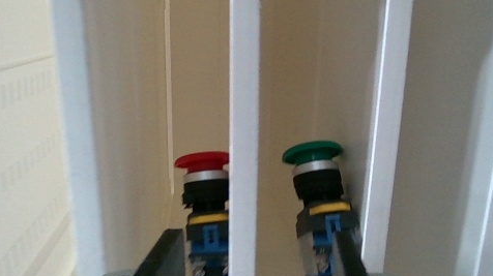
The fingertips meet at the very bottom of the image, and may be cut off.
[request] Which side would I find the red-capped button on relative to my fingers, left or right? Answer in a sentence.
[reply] Relative to the end effector, the red-capped button falls on the left.
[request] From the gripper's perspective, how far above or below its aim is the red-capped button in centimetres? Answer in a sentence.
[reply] Aligning the fingers with the red-capped button, as seen in the wrist camera, takes a vertical move of 2.4 centimetres up.
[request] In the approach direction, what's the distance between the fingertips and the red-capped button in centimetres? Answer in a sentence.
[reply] Along where the gripper points, the separation between its tips and the red-capped button is 8.7 centimetres.
